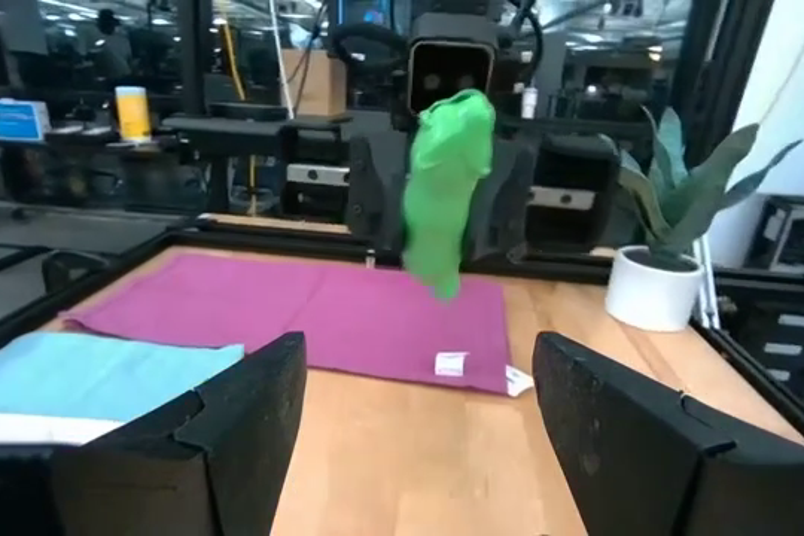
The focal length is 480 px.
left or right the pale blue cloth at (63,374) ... left
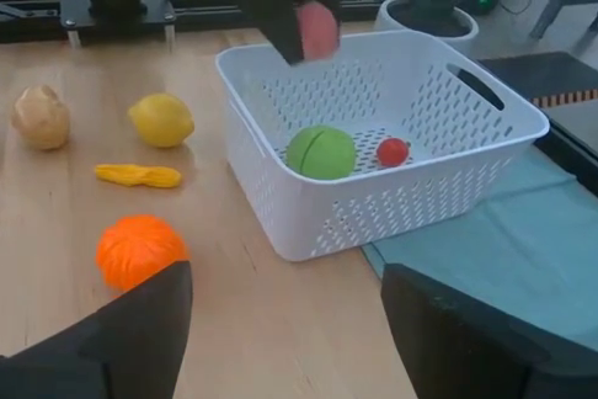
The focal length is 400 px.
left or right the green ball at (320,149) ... right
